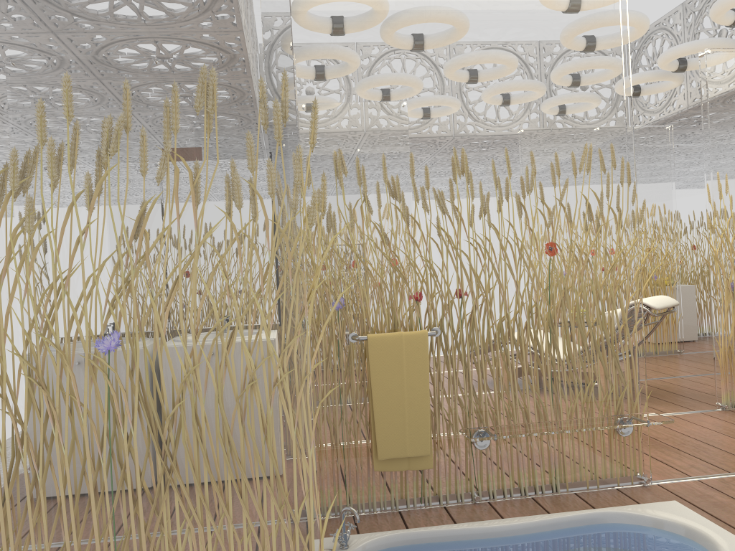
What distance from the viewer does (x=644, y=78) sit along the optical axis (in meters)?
6.78

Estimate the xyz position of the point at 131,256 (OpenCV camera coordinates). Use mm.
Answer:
(-615, -50, 1660)

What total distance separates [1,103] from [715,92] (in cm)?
460

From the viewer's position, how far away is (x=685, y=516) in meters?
2.77

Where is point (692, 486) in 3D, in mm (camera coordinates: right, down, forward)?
(1608, 1043, 3152)

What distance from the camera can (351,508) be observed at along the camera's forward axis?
8.61ft

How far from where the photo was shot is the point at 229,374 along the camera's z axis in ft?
5.55

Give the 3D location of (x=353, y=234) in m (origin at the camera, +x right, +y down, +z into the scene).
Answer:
(-0.07, -0.19, 2.99)

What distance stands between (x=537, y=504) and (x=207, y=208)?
2221 millimetres

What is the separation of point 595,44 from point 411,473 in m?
2.27

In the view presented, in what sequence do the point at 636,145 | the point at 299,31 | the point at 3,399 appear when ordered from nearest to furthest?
the point at 3,399
the point at 299,31
the point at 636,145

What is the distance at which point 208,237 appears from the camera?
1.68 meters

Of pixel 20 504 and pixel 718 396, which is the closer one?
pixel 20 504

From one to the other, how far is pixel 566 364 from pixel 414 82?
1.55 metres

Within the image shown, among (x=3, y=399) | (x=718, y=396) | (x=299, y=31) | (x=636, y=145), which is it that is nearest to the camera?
(x=3, y=399)

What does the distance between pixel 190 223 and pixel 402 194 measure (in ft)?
4.92

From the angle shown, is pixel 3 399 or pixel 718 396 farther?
pixel 718 396

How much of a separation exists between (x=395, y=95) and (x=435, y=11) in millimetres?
449

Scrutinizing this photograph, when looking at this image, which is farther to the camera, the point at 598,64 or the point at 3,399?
the point at 598,64

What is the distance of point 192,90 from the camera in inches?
66.1

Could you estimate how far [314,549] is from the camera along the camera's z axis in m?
1.72

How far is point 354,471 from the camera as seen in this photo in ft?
9.81

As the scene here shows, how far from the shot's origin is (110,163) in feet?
5.42
